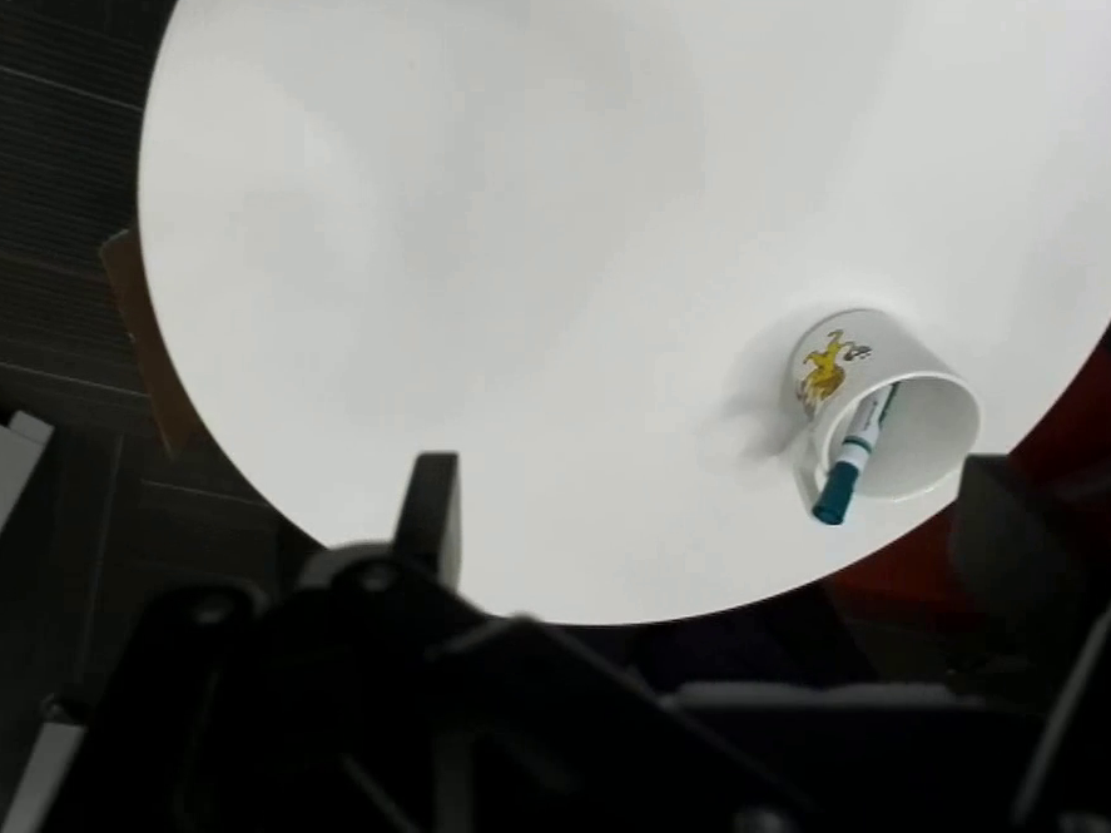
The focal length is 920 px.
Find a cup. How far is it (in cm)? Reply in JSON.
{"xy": [861, 355], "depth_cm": 52.8}
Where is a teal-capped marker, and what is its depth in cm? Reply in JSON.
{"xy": [861, 436], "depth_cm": 53.5}
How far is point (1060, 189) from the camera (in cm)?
54.5
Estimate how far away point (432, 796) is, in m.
0.10
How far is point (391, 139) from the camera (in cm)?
49.2
